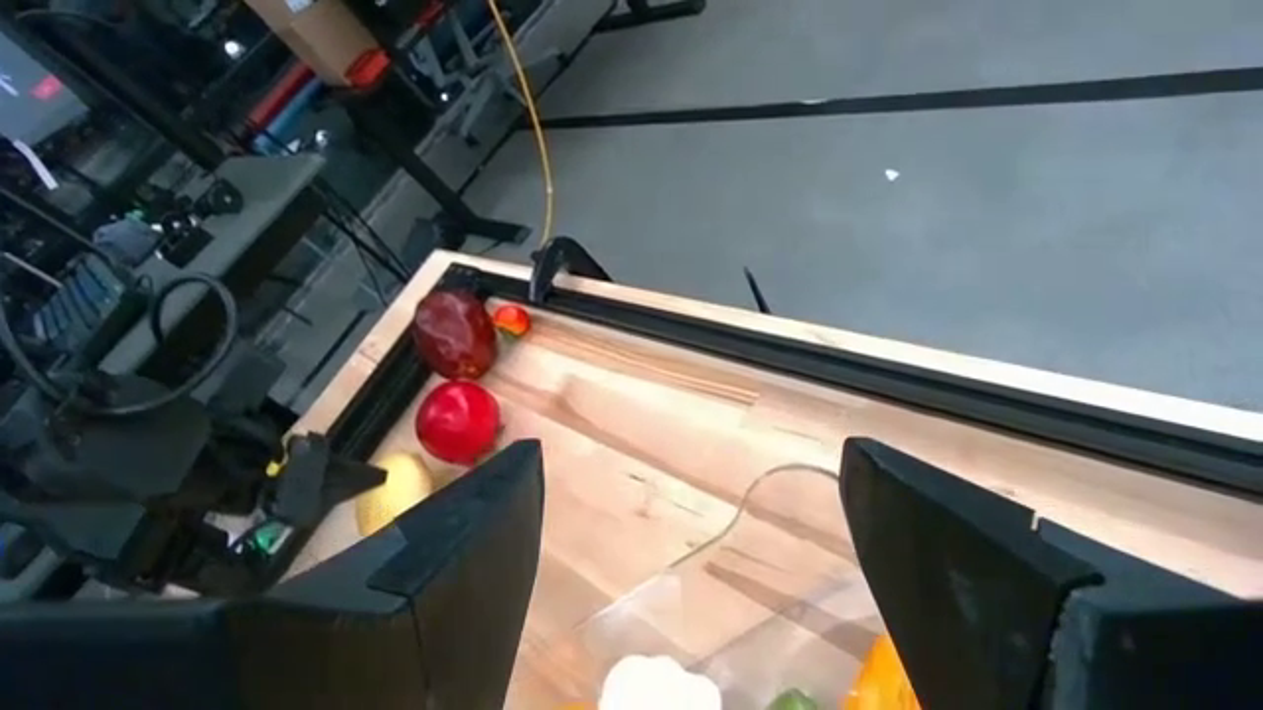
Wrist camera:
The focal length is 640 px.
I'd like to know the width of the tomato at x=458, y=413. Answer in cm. About 6.7 centimeters.
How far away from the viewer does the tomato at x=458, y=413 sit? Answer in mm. About 532 millimeters.
